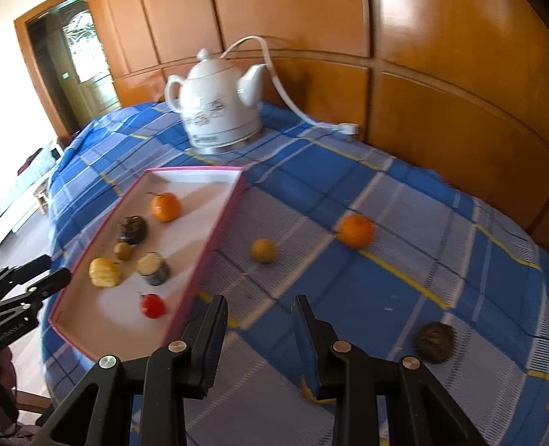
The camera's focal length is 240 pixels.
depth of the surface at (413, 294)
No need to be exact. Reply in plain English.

The estimated depth of the surface at (413, 294) from the camera is 22 cm.

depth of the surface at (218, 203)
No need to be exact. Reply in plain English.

The estimated depth of the surface at (218, 203) from the camera is 32 cm.

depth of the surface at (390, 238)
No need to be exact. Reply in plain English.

The estimated depth of the surface at (390, 238) from the camera is 27 cm.

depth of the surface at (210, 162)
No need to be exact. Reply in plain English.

The estimated depth of the surface at (210, 162) from the camera is 40 cm.

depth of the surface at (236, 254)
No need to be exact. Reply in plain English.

The estimated depth of the surface at (236, 254) from the camera is 27 cm.

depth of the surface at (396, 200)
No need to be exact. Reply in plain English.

The estimated depth of the surface at (396, 200) from the camera is 31 cm.

